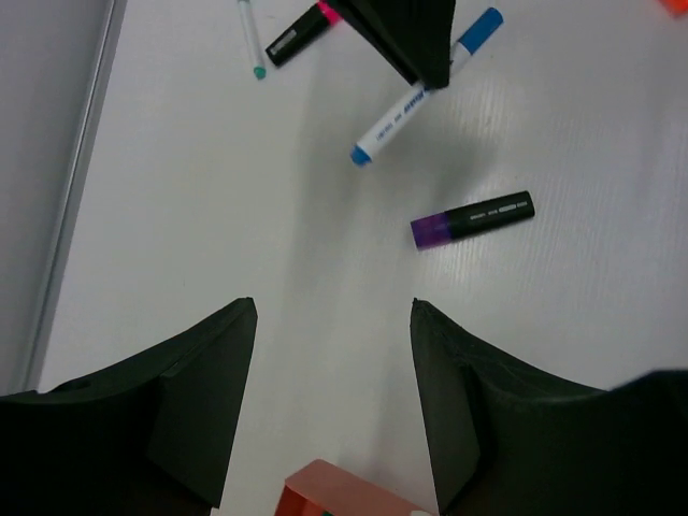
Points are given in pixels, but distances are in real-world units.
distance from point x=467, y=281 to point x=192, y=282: 286 millimetres
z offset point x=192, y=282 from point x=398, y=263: 62 millimetres
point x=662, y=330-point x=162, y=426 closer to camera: point x=162, y=426
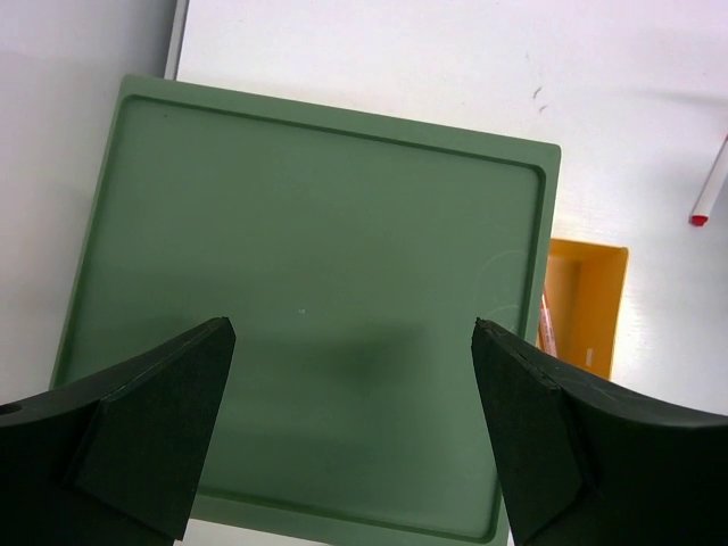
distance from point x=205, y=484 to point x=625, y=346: 376 millimetres
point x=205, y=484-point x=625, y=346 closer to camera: point x=205, y=484
